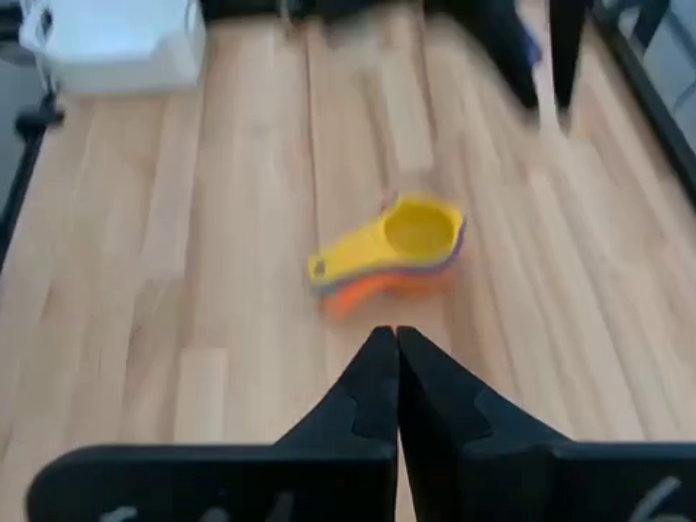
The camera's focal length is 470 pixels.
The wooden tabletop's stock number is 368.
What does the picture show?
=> A blurry view of a striped wooden surface with a stack of colorful scoops in the middle, a white object at the top left and black gripper fingers at the bottom.
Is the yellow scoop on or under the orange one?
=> On
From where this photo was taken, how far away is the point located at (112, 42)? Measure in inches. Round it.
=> 23 inches
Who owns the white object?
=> Can't tell from the photo.
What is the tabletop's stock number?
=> The tabletop's stock number is 368.
